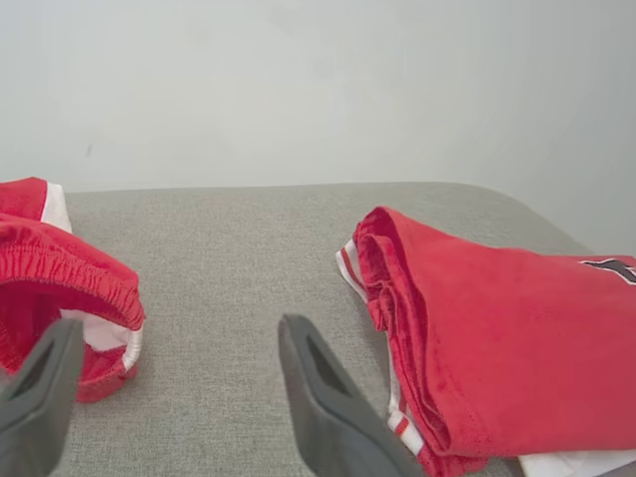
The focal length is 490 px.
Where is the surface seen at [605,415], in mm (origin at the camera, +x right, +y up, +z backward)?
(123, -78, -231)

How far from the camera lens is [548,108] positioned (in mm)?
723

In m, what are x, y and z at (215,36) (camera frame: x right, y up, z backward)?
(-0.122, 0.238, -0.603)

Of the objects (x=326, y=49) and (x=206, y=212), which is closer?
(x=206, y=212)

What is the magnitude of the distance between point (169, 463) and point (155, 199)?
0.31m

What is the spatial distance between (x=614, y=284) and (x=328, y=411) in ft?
0.91

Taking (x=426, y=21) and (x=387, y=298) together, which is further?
(x=426, y=21)

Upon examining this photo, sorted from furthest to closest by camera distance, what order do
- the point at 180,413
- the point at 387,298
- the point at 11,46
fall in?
the point at 11,46 > the point at 387,298 > the point at 180,413

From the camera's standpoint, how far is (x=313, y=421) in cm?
8.5

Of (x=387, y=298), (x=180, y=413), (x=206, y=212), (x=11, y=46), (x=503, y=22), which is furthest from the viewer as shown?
(x=503, y=22)

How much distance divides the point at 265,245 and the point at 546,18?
19.55 inches

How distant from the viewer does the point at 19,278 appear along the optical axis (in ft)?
0.60

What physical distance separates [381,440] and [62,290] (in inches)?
6.88

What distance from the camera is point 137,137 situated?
0.63 meters

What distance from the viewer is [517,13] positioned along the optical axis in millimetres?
669

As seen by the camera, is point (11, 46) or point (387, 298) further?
point (11, 46)

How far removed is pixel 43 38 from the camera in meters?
0.56

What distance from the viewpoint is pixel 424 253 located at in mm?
301

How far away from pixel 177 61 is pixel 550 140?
0.49 meters

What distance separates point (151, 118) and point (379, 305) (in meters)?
0.47

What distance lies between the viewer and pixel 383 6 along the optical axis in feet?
2.08

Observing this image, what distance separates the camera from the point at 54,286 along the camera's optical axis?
0.20 m

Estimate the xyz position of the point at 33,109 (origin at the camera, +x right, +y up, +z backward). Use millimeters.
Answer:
(-356, 170, -584)
